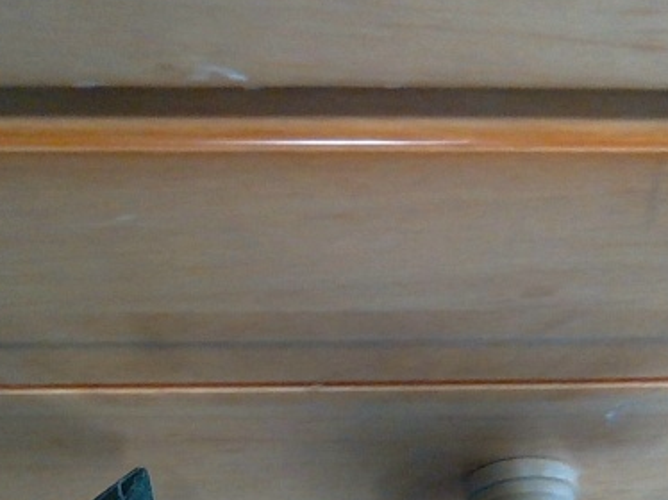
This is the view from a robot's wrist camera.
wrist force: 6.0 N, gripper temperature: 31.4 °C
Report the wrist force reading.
6.0 N
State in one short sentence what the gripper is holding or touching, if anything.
The gripper doesn't appear to be holding anything.
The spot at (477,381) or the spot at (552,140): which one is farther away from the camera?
the spot at (477,381)
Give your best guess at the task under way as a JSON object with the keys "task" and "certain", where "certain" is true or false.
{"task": "opening or closing a drawer", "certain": false}
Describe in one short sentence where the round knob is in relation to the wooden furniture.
The round knob is on the front of a lower wooden panel that looks like a drawer.
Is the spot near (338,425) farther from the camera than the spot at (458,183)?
yes
